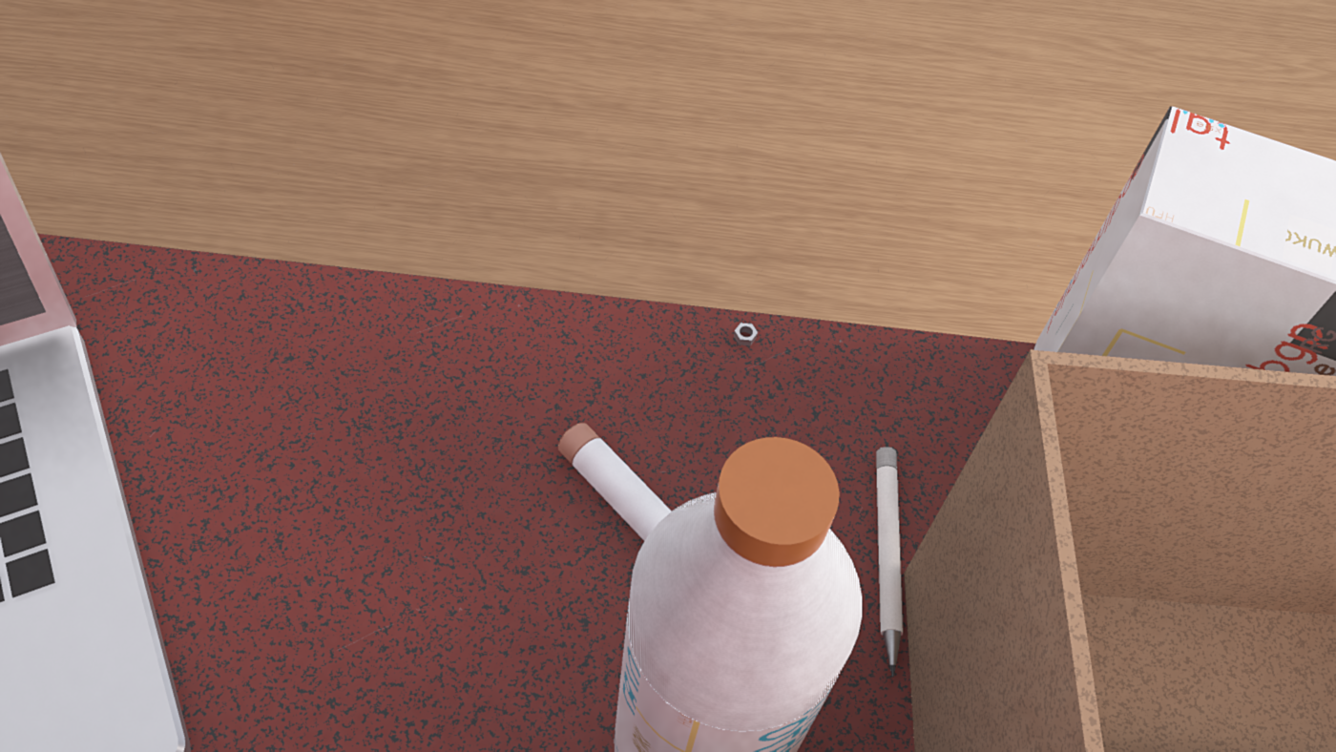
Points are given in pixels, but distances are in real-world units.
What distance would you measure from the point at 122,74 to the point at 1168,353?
1.796 metres

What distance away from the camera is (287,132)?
5.961 ft

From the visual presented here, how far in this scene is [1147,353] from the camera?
0.480 meters

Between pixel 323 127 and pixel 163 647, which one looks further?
pixel 323 127

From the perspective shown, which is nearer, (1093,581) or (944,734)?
(944,734)

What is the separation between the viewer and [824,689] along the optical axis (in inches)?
13.50

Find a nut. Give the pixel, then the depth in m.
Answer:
(747,329), 0.582 m

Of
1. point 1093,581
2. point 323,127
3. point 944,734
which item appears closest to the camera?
point 944,734

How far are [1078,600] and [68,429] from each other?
41.8 centimetres

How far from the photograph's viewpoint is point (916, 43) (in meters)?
2.030

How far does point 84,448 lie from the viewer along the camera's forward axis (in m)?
0.511

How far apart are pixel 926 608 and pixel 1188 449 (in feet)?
0.397

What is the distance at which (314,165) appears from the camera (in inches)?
70.22

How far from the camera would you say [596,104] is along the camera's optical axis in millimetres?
1896

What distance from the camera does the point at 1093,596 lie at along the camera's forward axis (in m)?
0.515

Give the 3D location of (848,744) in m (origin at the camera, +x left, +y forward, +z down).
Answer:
(-0.072, 0.475, 0.147)

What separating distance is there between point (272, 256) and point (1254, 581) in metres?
1.456

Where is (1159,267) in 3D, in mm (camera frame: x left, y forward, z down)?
(-183, 444, -40)
